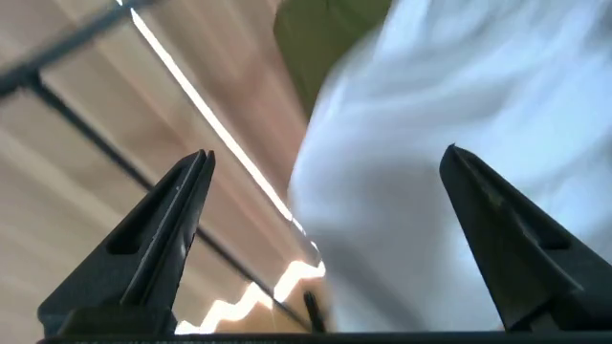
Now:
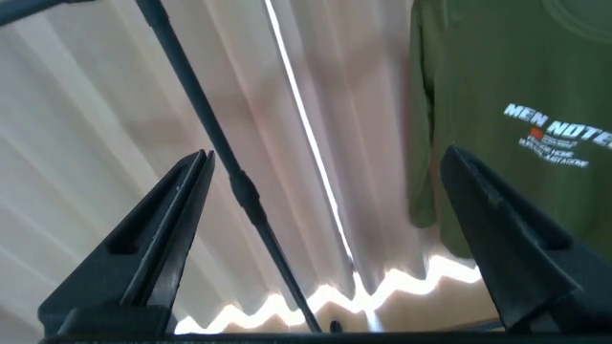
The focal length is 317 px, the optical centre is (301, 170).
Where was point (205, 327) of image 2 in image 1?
[198, 325]
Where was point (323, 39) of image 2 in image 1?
[213, 65]
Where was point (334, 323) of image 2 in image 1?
[308, 297]
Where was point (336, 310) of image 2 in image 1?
[308, 282]
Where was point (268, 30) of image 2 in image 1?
[164, 69]
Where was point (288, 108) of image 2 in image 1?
[204, 126]
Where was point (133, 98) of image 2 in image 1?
[69, 151]
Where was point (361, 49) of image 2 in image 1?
[247, 65]
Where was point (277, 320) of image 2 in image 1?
[261, 305]
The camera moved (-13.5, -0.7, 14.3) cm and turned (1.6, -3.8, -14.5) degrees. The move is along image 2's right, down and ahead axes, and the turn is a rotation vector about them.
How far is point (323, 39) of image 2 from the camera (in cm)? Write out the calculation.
Match in image 1: (213, 65)
Lens distortion: small
Without the rotation = (213, 65) rotated by (-1.6, 3.8, 14.5) degrees = (263, 60)
Parallax in x = 263 − 323 = -60 px
Pixels from centre = 263 − 301 = -38 px
Depth = (focal length × move right − pixels from centre × move ahead) / parallax = (317 × (-13.5) − (-38) × 14.3) / (-60) = (-4279.5 − (-543.4)) / (-60) = -3736.1 / (-60) = 62.3 cm
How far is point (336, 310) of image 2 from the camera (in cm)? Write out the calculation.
Match in image 1: (308, 282)
Lens distortion: small
Without the rotation = (308, 282) rotated by (-1.6, 3.8, 14.5) degrees = (299, 293)
Parallax in x = 299 − 336 = -37 px
Pixels from centre = 299 − 301 = -2 px
Depth = (focal length × move right − pixels from centre × move ahead) / parallax = (317 × (-13.5) − (-2) × 14.3) / (-37) = (-4279.5 − (-28.6)) / (-37) = -4250.9 / (-37) = 114.9 cm
